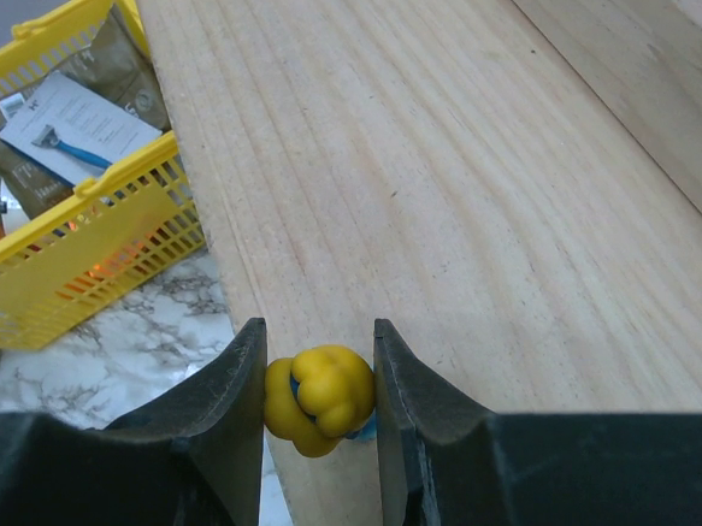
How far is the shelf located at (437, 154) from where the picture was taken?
209mm from the camera.
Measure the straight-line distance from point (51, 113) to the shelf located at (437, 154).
About 589mm, straight-line.
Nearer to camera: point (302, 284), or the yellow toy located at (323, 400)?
The yellow toy located at (323, 400) is closer.
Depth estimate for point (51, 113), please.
594mm from the camera.
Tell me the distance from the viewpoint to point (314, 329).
187mm or so.
